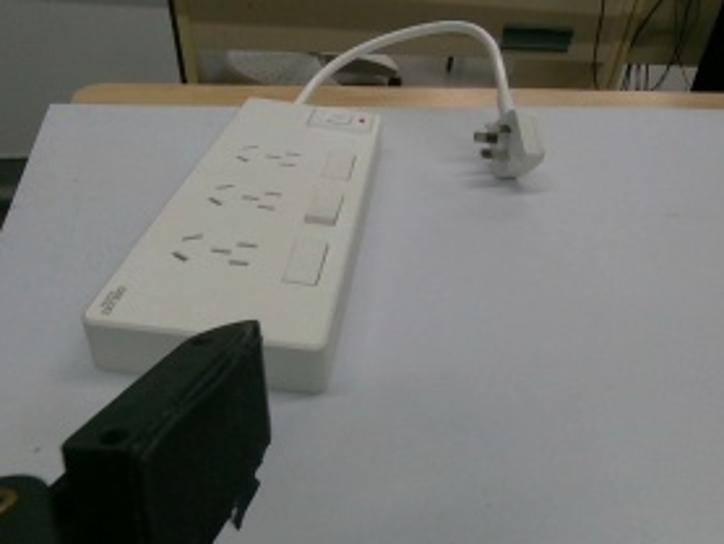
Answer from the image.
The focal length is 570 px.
If a point cloud filter discards everything beyond a cutoff distance, which of the power strip located at (240, 256) or the plug located at (514, 136) could survive while the other is cut? Answer in JSON.
=> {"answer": "the power strip"}
If the power strip located at (240, 256) stays put and the plug located at (514, 136) is nudged sideways toward it, is the plug located at (514, 136) nudged right or left? Answer in JSON.
=> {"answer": "left"}
Which direction word would mislead someone about where the power strip located at (240, 256) is relative to the plug located at (514, 136), right or left? Answer in JSON.
=> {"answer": "right"}
Judging sizes from this photo as if everything were the same distance away, would you overestimate or underestimate the size of the plug located at (514, 136) relative to the power strip located at (240, 256)? Answer in JSON.
=> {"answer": "underestimate"}
